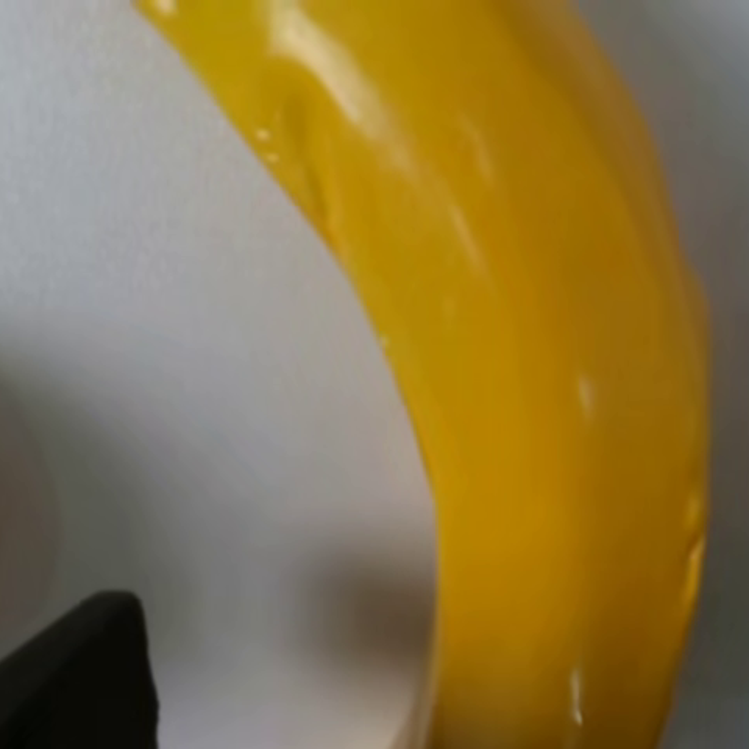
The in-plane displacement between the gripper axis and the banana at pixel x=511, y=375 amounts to 0.1 centimetres to the left and 4.0 centimetres up.
